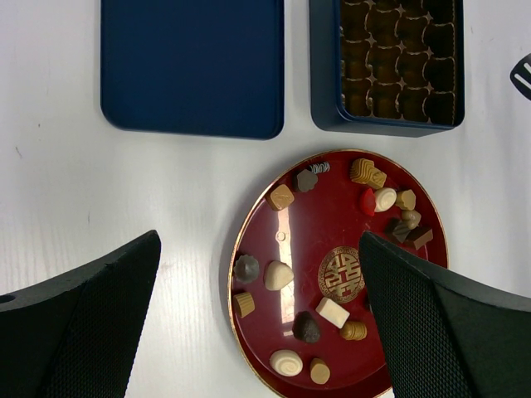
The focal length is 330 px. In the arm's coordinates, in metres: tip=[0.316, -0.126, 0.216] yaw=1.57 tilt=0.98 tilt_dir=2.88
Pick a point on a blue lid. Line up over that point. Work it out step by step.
Blue lid: at (192, 66)
Going straight down, the gripper lands at: (192, 228)
Error right in the image: about -0.002 m
Error up in the image: about 0.169 m
Image right, in the arm's axes = (cos(yaw), sin(yaw)) = (cos(1.57), sin(1.57)) = (0.001, 1.000)
Image up, in the arm's axes = (-sin(yaw), cos(yaw)) = (-1.000, 0.001)
Move = error right * image right + error up * image up = -0.002 * (0.001, 1.000) + 0.169 * (-1.000, 0.001) = (-0.169, -0.002) m
New position = tip + move = (0.316, -0.126) + (-0.169, -0.002) = (0.147, -0.128) m
Length of the move = sqrt((-0.169)^2 + (-0.002)^2) = 0.169 m
Already lined up (within 0.02 m)? 0.169 >= 0.02, so no
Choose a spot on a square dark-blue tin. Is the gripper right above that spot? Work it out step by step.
Square dark-blue tin: at (387, 65)
Going straight down, the gripper lands at: (192, 228)
Error right in the image: about 0.212 m
Error up in the image: about 0.185 m
Image right, in the arm's axes = (cos(yaw), sin(yaw)) = (cos(1.57), sin(1.57)) = (0.001, 1.000)
Image up, in the arm's axes = (-sin(yaw), cos(yaw)) = (-1.000, 0.001)
Move = error right * image right + error up * image up = 0.212 * (0.001, 1.000) + 0.185 * (-1.000, 0.001) = (-0.185, 0.212) m
New position = tip + move = (0.316, -0.126) + (-0.185, 0.212) = (0.131, 0.086) m
Length of the move = sqrt((-0.185)^2 + 0.212^2) = 0.281 m
Lined up (within 0.02 m)? 0.281 >= 0.02, so no
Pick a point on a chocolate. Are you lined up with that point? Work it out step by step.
Chocolate: at (307, 331)
Going straight down, the gripper lands at: (192, 228)
Error right in the image: about 0.125 m
Error up in the image: about -0.117 m
Image right, in the arm's axes = (cos(yaw), sin(yaw)) = (cos(1.57), sin(1.57)) = (0.001, 1.000)
Image up, in the arm's axes = (-sin(yaw), cos(yaw)) = (-1.000, 0.001)
Move = error right * image right + error up * image up = 0.125 * (0.001, 1.000) + (-0.117) * (-1.000, 0.001) = (0.117, 0.125) m
New position = tip + move = (0.316, -0.126) + (0.117, 0.125) = (0.433, -0.001) m
Length of the move = sqrt(0.117^2 + 0.125^2) = 0.171 m
Lined up (within 0.02 m)? 0.171 >= 0.02, so no
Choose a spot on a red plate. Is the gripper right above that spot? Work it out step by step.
Red plate: at (319, 230)
Going straight down, the gripper lands at: (192, 228)
Error right in the image: about 0.148 m
Error up in the image: about -0.004 m
Image right, in the arm's axes = (cos(yaw), sin(yaw)) = (cos(1.57), sin(1.57)) = (0.001, 1.000)
Image up, in the arm's axes = (-sin(yaw), cos(yaw)) = (-1.000, 0.001)
Move = error right * image right + error up * image up = 0.148 * (0.001, 1.000) + (-0.004) * (-1.000, 0.001) = (0.004, 0.148) m
New position = tip + move = (0.316, -0.126) + (0.004, 0.148) = (0.320, 0.022) m
Length of the move = sqrt(0.004^2 + 0.148^2) = 0.148 m
Lined up (within 0.02 m)? 0.148 >= 0.02, so no
